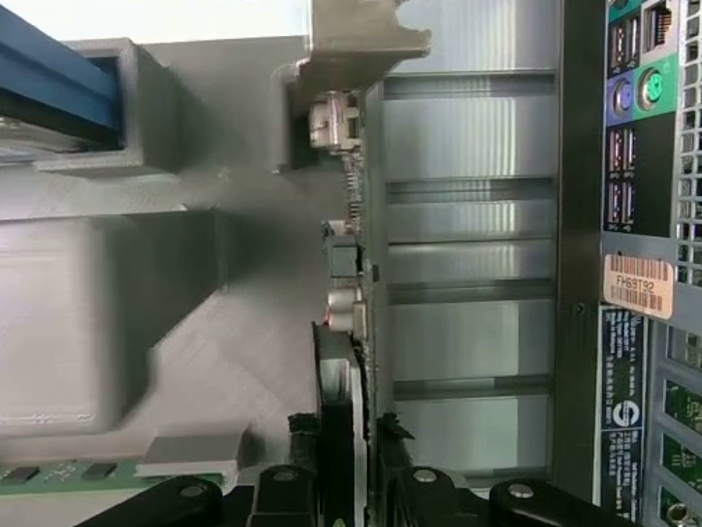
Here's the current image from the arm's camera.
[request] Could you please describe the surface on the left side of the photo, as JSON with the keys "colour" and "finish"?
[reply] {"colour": "grey", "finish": "smooth, slightly shiny"}
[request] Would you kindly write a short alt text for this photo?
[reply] A robot gripper holds a circuit card edge-on beside the metal case of a computer.
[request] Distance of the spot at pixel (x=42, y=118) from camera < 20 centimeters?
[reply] Yes
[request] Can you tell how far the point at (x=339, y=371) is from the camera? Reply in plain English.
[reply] Around 14.1 centimeters.
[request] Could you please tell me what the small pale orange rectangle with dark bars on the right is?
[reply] It is a barcode sticker.
